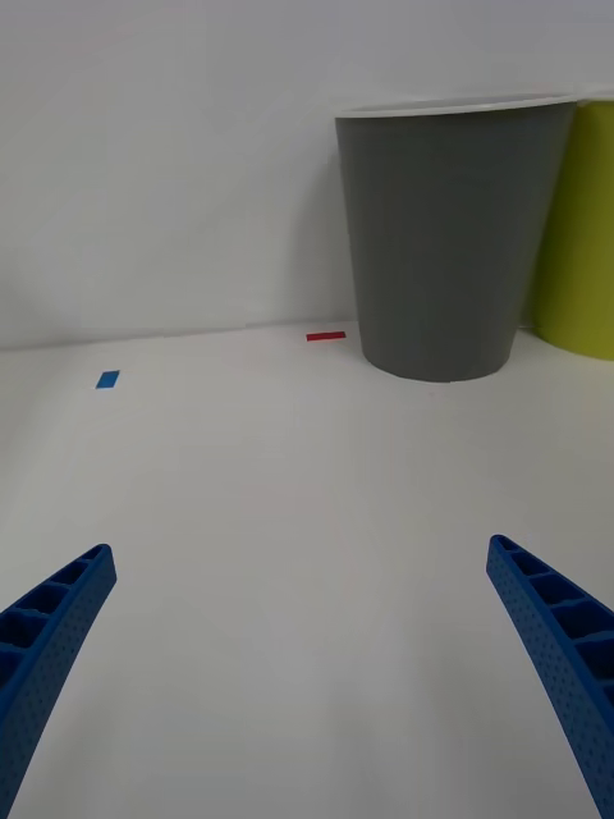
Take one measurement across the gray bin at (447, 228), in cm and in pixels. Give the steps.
True size ≈ 23.5 cm
Opposite edges: (455, 103), (473, 377)
Size in pixels = √((473 − 455)² + (377 − 103)²) = 275 px
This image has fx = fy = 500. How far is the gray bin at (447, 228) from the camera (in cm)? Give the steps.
Depth = focal length × true size ÷ size in pixels = 500 × 23.5 ÷ 275 = 42.7 cm
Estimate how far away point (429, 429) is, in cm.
42.3
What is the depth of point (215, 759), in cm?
21.7
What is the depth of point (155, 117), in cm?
49.4
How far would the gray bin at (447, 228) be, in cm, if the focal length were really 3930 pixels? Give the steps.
Depth = focal length × true size ÷ size in pixels = 3930 × 23.5 ÷ 275 = 335.8 cm
